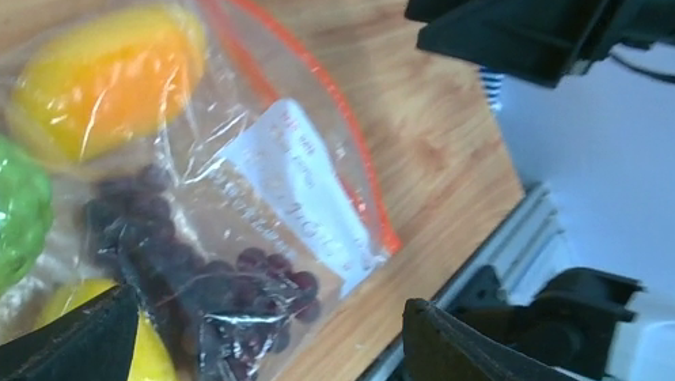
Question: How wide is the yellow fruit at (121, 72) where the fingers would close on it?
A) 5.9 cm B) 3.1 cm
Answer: A

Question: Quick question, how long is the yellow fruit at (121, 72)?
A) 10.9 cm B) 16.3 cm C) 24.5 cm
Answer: A

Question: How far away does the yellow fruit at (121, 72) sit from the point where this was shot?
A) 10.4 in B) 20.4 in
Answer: A

